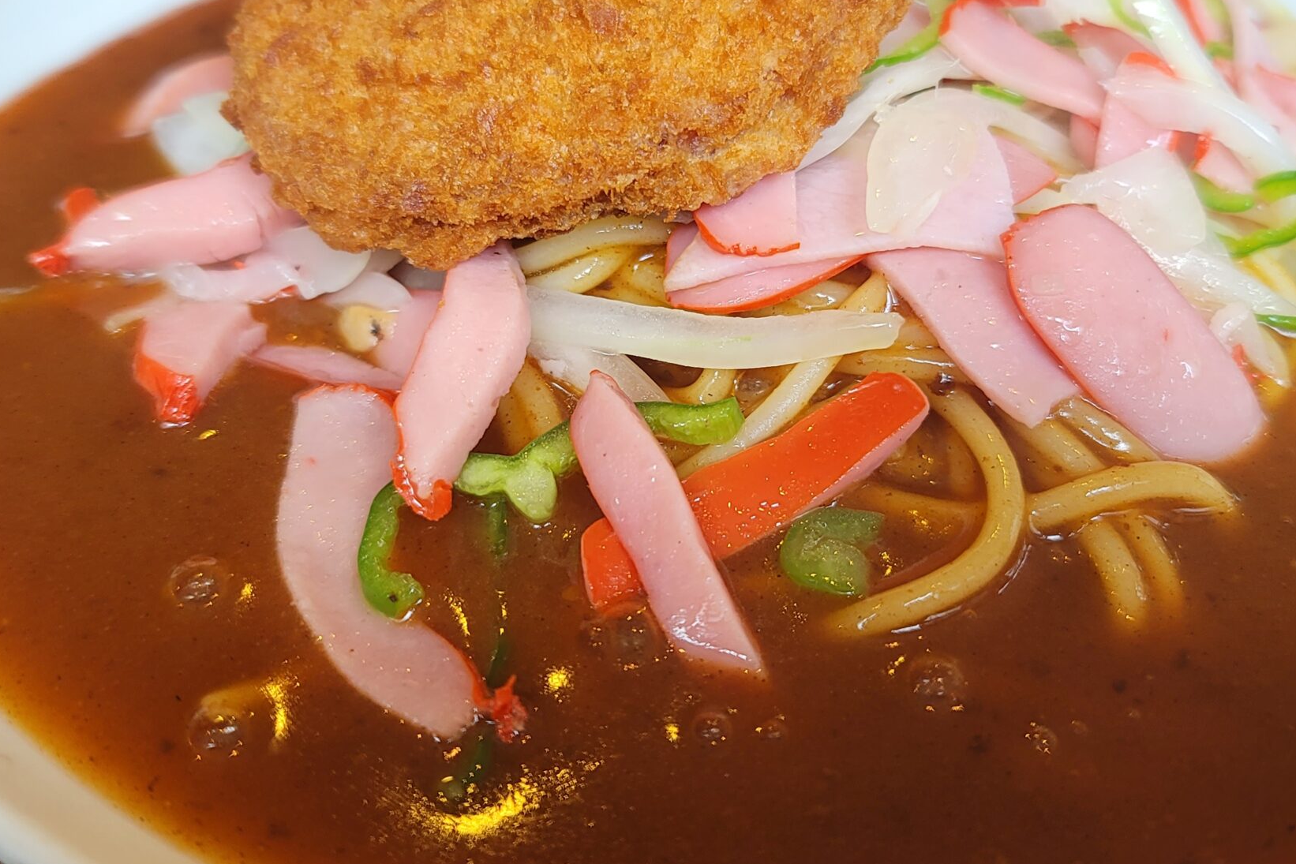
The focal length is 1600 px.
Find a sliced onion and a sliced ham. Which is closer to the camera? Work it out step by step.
Sliced onion: pixel (697, 332), depth: about 20.5 cm
Sliced ham: pixel (331, 578), depth: about 18.1 cm
Comparison: 18.1 < 20.5
Answer: sliced ham
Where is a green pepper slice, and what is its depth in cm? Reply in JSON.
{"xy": [559, 458], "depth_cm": 19.2}
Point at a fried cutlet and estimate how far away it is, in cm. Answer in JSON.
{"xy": [575, 17], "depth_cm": 20.1}
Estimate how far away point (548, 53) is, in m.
0.198
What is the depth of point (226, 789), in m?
0.158
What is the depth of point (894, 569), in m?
0.187
